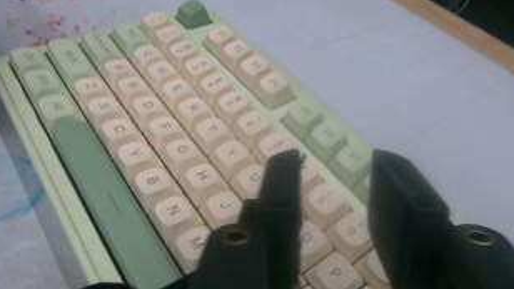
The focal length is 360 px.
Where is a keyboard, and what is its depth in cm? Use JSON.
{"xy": [156, 107], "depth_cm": 18.8}
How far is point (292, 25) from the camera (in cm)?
32.6
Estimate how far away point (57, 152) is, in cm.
17.4
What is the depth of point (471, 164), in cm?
24.7
